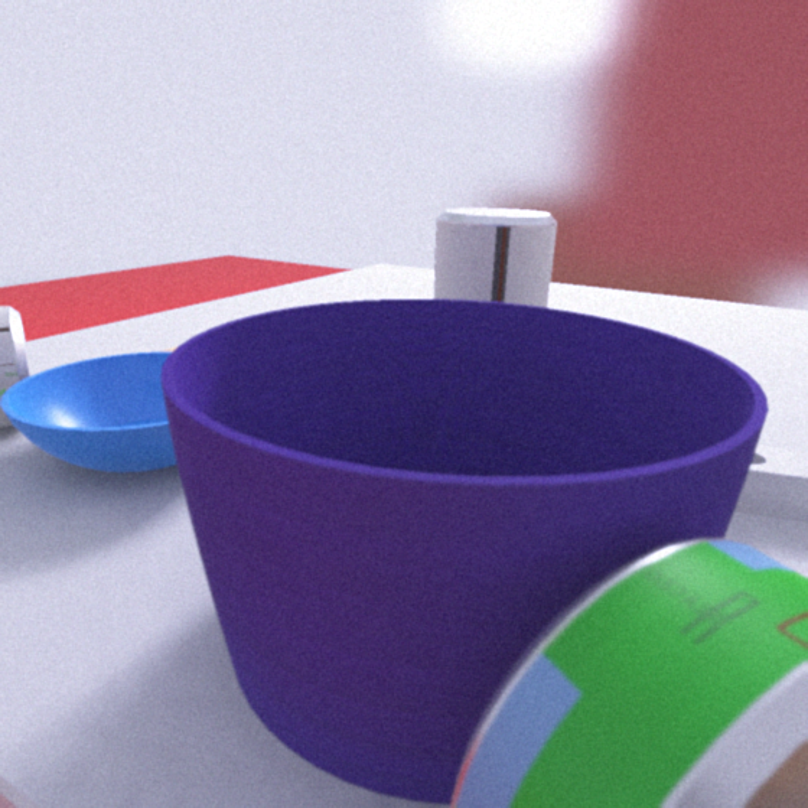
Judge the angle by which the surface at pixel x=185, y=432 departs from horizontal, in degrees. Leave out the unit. 87
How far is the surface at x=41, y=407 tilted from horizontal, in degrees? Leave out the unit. 59
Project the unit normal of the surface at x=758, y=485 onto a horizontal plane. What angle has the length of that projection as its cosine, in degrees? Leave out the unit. 0
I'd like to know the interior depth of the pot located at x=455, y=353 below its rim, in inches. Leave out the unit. 3.5
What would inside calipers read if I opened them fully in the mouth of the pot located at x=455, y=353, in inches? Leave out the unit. 6.2
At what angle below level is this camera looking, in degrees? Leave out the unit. 21
